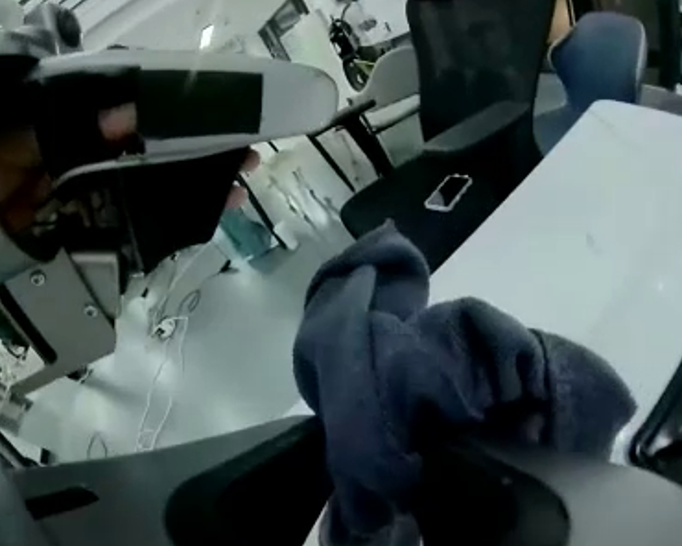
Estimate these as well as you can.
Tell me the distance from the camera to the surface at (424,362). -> Somewhere near 3.2 inches.
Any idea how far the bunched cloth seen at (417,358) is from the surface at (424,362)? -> The distance is about 0.1 inches.
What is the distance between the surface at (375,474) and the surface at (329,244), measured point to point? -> ~66.2 inches
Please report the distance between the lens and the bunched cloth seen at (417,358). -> Somewhere near 3.3 inches.
